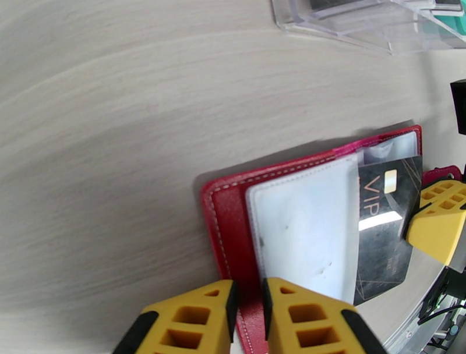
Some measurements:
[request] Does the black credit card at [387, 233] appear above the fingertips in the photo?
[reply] yes
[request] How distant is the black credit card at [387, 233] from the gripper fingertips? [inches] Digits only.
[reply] 3.1
